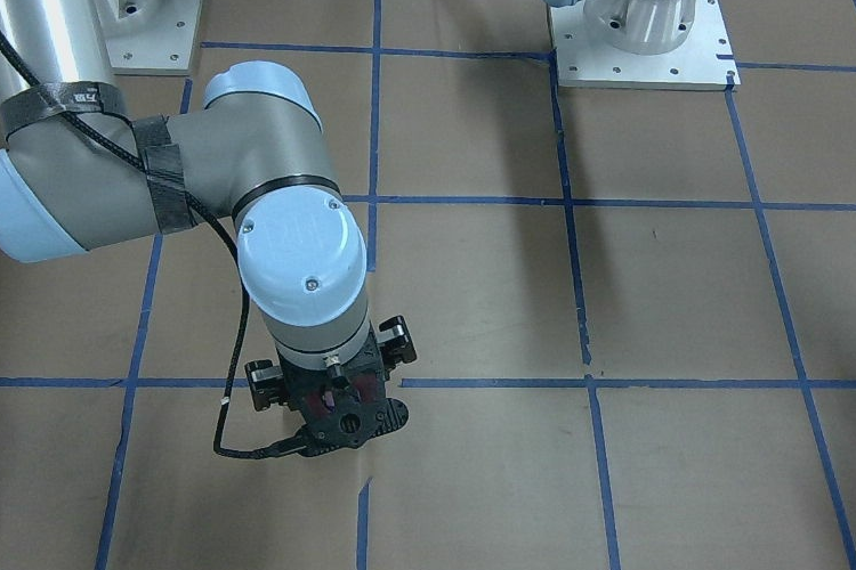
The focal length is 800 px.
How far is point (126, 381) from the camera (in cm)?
83.9
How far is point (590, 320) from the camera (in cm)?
90.2
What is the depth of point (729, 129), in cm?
104.7
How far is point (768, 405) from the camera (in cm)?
86.1
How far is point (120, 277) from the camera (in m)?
0.902
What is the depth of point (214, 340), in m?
0.868
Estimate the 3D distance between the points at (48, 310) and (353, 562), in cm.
43.4
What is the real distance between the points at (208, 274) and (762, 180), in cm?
69.5
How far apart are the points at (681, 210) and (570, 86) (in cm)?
23.2
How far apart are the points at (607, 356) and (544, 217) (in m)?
0.193
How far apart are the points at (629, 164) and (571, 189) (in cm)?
9.0
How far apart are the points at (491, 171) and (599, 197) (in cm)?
13.9
